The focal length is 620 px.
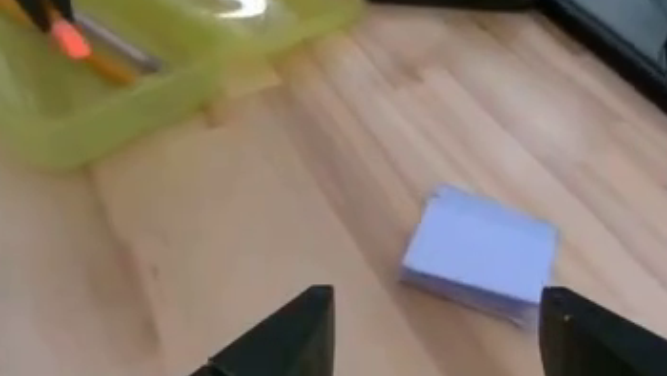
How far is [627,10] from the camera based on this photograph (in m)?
2.303

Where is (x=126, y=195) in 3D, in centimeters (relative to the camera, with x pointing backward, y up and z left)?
(-34.8, -0.4, 11.2)

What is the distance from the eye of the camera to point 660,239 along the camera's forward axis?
0.350 m

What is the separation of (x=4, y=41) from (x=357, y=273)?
298 millimetres

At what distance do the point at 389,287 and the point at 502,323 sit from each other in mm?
60

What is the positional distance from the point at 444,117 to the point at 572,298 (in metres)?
0.330

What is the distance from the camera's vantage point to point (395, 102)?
425 mm

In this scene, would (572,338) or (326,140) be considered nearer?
(572,338)

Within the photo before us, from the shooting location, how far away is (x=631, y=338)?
7.9cm

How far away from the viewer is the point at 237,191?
35.6cm

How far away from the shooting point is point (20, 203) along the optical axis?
340 mm

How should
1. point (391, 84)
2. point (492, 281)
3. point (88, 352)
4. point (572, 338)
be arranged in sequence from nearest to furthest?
point (572, 338)
point (88, 352)
point (492, 281)
point (391, 84)

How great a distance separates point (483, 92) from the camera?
44.0cm

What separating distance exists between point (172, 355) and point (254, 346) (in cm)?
21.8

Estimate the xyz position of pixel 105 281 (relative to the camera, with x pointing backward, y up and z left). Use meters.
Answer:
(-0.308, -0.046, 0.110)

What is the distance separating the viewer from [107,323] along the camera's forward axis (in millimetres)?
292

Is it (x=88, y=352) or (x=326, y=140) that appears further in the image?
(x=326, y=140)

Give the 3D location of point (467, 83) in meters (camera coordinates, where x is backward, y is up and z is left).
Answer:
(-0.446, 0.077, -0.099)

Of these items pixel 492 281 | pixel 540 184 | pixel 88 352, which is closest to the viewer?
pixel 88 352

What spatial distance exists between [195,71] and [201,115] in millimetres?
31

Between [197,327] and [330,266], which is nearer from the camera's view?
[197,327]

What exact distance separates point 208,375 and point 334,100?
357 millimetres

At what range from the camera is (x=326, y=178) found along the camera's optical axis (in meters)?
0.368
